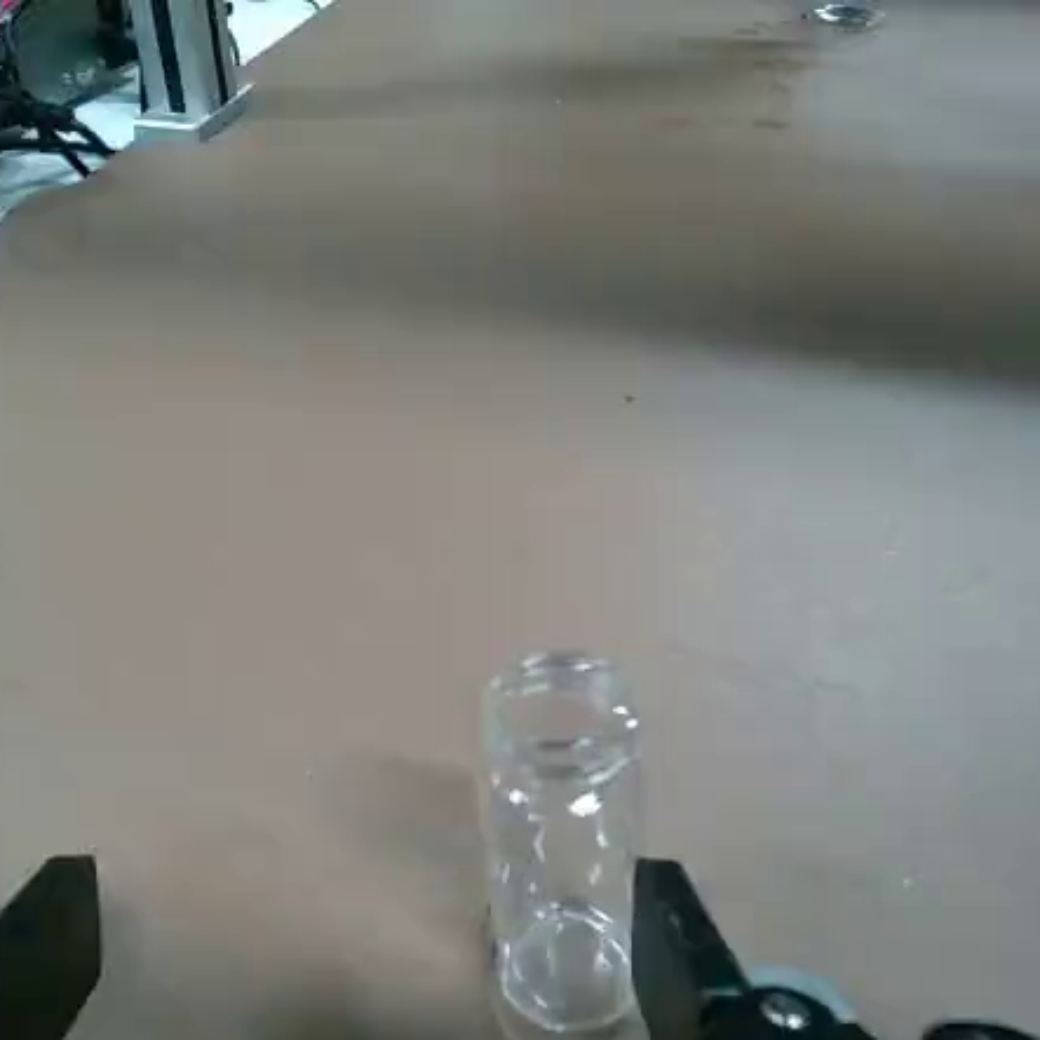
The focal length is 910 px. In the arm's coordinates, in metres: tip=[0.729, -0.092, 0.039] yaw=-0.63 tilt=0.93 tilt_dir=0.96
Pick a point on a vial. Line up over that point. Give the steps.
Vial: pixel (564, 804)
Spot straight below the gripper: (385, 960)
Gap right in the image ≈ 0.039 m
Gap up in the image ≈ 0.032 m
Image right, in the arm's axes = (cos(yaw), sin(yaw)) = (cos(-0.63), sin(-0.63)) = (0.808, -0.589)
Image up, in the arm's axes = (-sin(yaw), cos(yaw)) = (0.589, 0.808)
Move = gap right * image right + gap up * image up = 0.039 * (0.808, -0.589) + 0.032 * (0.589, 0.808) = (0.050, 0.003) m
Goal = tip + move = (0.729, -0.092) + (0.050, 0.003) = (0.779, -0.089) m
Distance to move = sqrt(0.050^2 + 0.003^2) = 0.050 m
Already lined up (within 0.02 m)? 0.050 >= 0.02, so no
